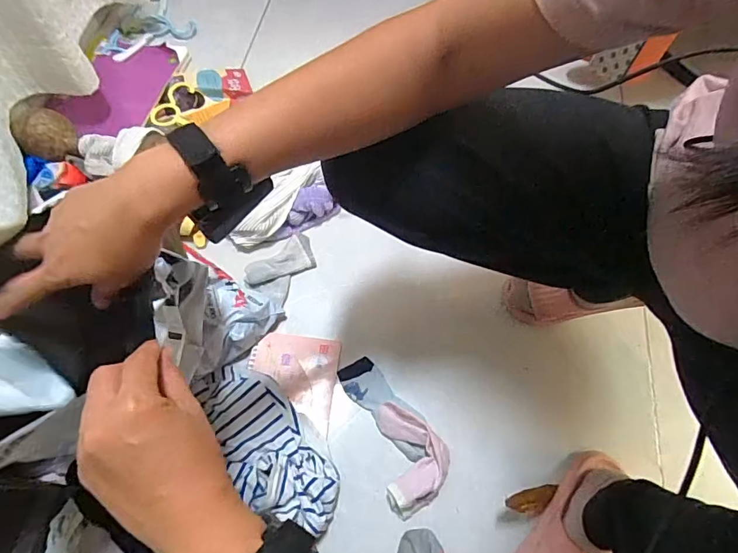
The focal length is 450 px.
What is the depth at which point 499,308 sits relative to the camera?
73.2 centimetres

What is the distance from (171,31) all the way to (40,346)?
0.890m

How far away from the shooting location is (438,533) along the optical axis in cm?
59.0

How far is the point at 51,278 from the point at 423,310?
523mm

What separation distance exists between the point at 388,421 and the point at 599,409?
0.308m

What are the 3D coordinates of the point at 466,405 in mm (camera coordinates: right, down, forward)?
(144, 191, 668)

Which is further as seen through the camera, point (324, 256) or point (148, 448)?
point (324, 256)

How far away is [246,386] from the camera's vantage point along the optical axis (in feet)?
2.112

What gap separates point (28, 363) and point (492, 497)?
0.559 metres

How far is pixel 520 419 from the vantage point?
663mm

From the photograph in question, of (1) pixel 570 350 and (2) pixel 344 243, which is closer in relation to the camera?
(1) pixel 570 350

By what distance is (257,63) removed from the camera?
1069mm

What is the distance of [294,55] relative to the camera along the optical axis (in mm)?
1108

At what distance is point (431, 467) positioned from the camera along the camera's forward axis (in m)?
0.604

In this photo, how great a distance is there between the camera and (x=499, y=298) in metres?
0.740

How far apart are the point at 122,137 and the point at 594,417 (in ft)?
2.808

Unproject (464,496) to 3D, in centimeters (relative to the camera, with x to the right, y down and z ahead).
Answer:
(12.8, 29.7, 61.2)

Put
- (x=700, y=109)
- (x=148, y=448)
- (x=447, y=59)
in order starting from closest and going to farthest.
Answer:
(x=148, y=448) < (x=447, y=59) < (x=700, y=109)

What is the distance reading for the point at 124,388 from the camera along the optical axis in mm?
277

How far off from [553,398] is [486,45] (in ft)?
1.737

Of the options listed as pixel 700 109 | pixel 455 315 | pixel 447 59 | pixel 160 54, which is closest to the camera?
pixel 447 59

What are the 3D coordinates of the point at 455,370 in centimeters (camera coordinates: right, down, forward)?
(13.2, 14.4, 69.0)

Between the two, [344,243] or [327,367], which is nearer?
[327,367]
